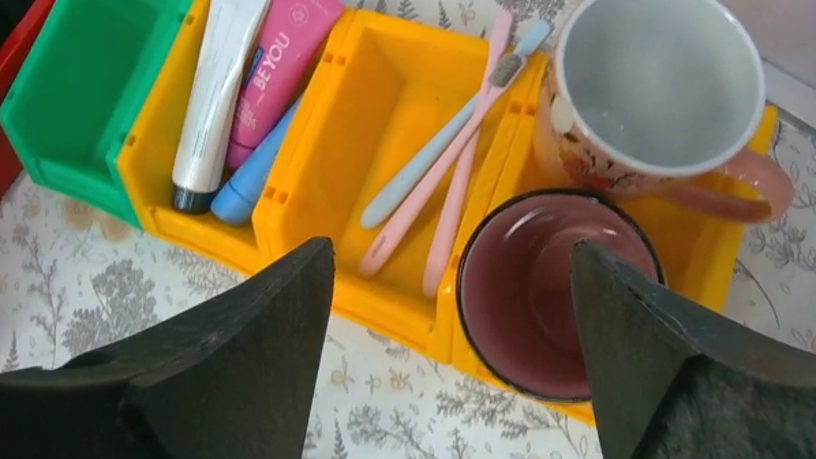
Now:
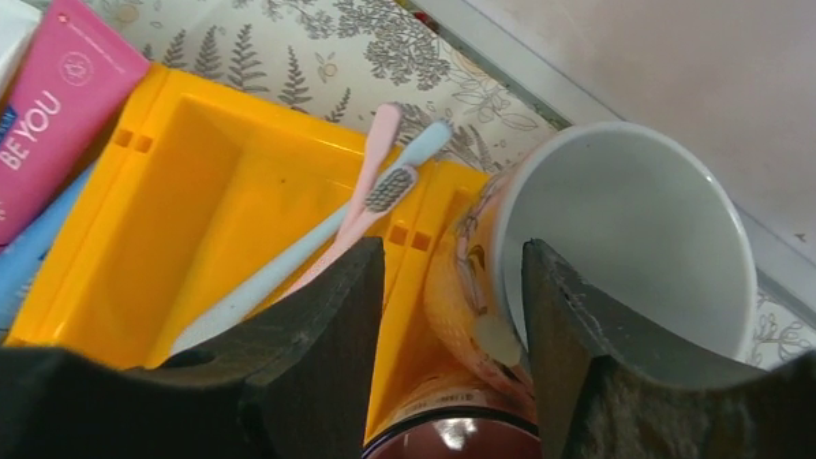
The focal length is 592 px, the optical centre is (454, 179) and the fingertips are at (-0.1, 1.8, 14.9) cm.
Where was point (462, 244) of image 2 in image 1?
[546, 95]
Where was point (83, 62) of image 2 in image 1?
[303, 9]
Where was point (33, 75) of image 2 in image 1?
[273, 22]
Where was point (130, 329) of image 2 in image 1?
[334, 203]
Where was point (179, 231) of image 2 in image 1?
[364, 132]
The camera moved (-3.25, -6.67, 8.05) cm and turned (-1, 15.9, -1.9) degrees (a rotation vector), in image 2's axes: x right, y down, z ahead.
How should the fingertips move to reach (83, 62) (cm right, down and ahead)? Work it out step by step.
Match in image 1: (303, 9)
Lens distortion: small
Without the rotation = (303, 9) rotated by (1, -15.9, 1.9) degrees = (115, -32)
Parallax in y = -32 − 62 = -94 px
Pixels from centre = -32 − 179 = -211 px
Depth = (focal length × move down − pixels from centre × move ahead) / parallax = (592 × (-6.67) − (-211) × 8.05) / (-94) = (-3948.64 − (-1698.55)) / (-94) = -2250.09 / (-94) = 23.9 cm
Right of the camera ≈ -15.2 cm
Down from the camera ≈ -4.8 cm
From the fingertips = (right, down, depth) − fingertips = (-15.2, -4.8, 23.9) − (-0.1, 1.8, 14.9) = (-15.1, -6.6, 9.0) cm
Would closing now pinch that exact spot? no
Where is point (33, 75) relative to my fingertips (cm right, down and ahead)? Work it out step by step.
Match in image 1: (273, 22)
Lens distortion: small
Without the rotation = (273, 22) rotated by (1, -15.9, 1.9) degrees = (76, -21)
Parallax in y = -21 − 75 = -96 px
Pixels from centre = -21 − 179 = -200 px
Depth = (focal length × move down − pixels from centre × move ahead) / parallax = (592 × (-6.67) − (-200) × 8.05) / (-96) = (-3948.64 − (-1610)) / (-96) = -2338.64 / (-96) = 24.4 cm
Right of the camera ≈ -17.6 cm
Down from the camera ≈ -4.3 cm
From the fingertips = (right, down, depth) − fingertips = (-17.6, -4.3, 24.4) − (-0.1, 1.8, 14.9) = (-17.5, -6.1, 9.5) cm
Would closing now pinch that exact spot? no
